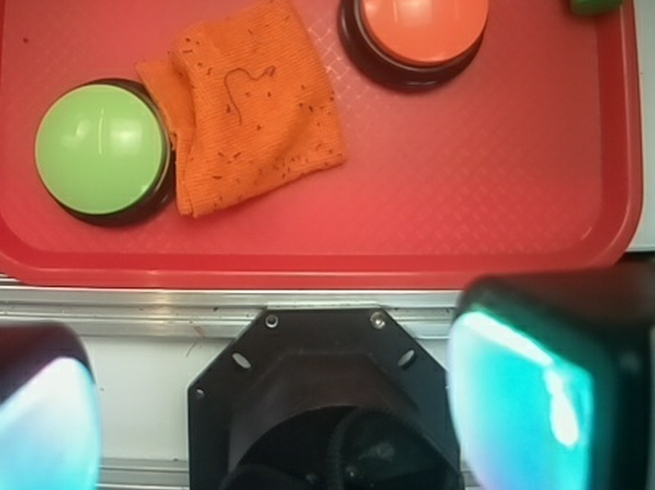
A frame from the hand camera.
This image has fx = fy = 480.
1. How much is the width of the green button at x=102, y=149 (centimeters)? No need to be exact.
7 centimeters
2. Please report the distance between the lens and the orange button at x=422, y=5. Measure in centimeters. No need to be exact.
26 centimeters
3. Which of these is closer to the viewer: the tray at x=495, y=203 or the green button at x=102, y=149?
The green button
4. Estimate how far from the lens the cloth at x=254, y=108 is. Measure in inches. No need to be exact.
10 inches
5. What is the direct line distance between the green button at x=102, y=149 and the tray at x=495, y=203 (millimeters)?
231 millimeters
